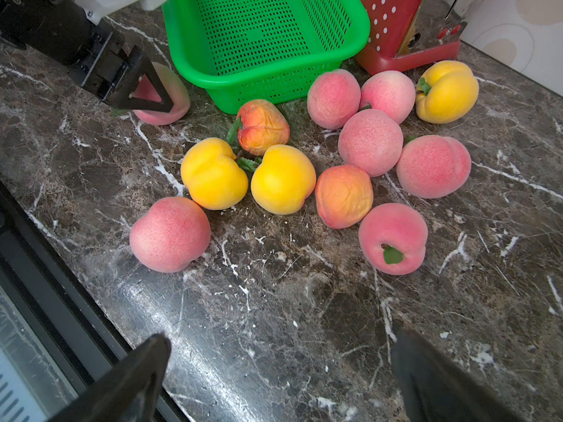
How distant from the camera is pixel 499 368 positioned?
276mm

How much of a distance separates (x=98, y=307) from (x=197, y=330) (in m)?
0.13

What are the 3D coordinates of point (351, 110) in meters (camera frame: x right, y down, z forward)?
(0.097, -0.130, 0.325)

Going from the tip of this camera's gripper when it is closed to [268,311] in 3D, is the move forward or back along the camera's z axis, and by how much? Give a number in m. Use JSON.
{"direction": "forward", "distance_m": 0.197}

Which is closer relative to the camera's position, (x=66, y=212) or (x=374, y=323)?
(x=374, y=323)

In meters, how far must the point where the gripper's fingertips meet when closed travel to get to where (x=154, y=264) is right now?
0.21

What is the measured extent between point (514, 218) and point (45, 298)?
2.074 ft

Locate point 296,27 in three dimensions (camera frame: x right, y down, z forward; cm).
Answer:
(2.9, -32.3, 44.3)

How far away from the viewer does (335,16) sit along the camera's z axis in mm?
362

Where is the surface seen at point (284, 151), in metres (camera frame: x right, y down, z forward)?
(0.003, -0.067, 0.281)

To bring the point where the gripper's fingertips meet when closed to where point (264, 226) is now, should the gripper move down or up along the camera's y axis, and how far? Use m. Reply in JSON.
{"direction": "up", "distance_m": 0.030}

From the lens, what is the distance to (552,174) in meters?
0.36

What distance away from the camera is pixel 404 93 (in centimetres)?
31.8

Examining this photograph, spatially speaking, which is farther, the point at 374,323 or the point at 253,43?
the point at 253,43

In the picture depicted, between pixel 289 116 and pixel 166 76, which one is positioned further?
pixel 289 116

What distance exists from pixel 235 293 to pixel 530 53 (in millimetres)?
645

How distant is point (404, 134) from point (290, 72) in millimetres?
204

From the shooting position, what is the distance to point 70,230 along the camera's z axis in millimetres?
321

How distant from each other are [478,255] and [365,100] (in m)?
0.25

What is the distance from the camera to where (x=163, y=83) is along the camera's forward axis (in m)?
0.32

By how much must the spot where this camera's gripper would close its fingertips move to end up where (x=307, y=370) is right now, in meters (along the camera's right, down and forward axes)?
(0.029, 0.122, 0.178)

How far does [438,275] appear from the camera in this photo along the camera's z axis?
309 millimetres

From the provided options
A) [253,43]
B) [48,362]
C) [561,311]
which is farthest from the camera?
[253,43]

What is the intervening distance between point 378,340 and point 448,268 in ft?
0.43

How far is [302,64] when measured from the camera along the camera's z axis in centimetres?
28.9

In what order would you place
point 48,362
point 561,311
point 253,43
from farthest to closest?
point 253,43
point 561,311
point 48,362

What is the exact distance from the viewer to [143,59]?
10.23 inches
